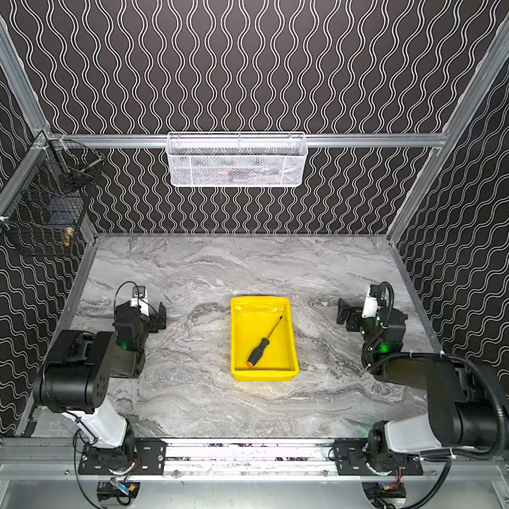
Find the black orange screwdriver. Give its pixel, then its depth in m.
(255, 355), 0.897 m
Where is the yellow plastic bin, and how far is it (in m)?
(263, 344), 0.931 m
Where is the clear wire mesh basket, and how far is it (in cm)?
(214, 156), 60.9 cm
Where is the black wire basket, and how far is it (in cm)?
(45, 215), 95.3 cm
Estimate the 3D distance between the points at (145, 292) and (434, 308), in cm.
92.2
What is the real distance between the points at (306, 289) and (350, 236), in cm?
32.4
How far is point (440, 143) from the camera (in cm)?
94.6
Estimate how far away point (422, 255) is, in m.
1.08
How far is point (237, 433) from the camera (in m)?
0.80
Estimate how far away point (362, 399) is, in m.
0.85
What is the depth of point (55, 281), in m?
1.03
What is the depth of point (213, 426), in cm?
80.8
